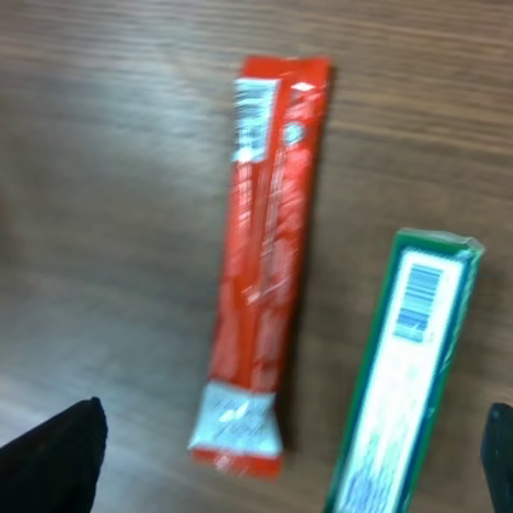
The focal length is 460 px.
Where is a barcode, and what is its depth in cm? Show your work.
Pixel: (422, 282)
Opposite edges: (407, 338), (427, 266)
Span in pixels = √((427 - 407)² + (338 - 266)²) = 75 px
True span ≈ 2.2 cm
Depth = focal length · true span / span in pixels = 460 · 2.2 / 75 = 13.5 cm
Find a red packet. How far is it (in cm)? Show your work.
Pixel: (280, 86)
Opposite edges: (233, 472), (285, 59)
Span in pixels = √((285 - 233)² + (472 - 59)²) = 416 px
True span ≈ 15.6 cm
Depth = focal length · true span / span in pixels = 460 · 15.6 / 416 = 17.2 cm
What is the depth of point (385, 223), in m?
0.17
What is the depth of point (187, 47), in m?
0.18
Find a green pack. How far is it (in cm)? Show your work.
Pixel: (435, 257)
Opposite edges: (362, 365), (442, 386)
Span in pixels = √((442 - 362)² + (386 - 365)²) = 83 px
True span ≈ 2.4 cm
Depth = focal length · true span / span in pixels = 460 · 2.4 / 83 = 13.3 cm
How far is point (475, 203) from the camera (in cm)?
16.3
